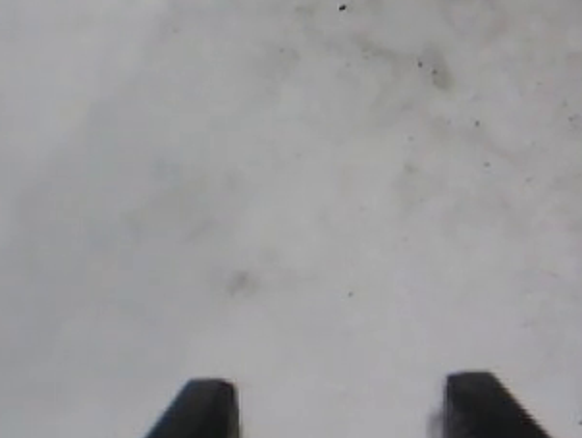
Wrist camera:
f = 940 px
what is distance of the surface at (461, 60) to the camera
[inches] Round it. 10 inches
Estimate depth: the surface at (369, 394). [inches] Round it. 11 inches
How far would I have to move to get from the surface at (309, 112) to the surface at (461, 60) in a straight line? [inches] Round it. 2 inches
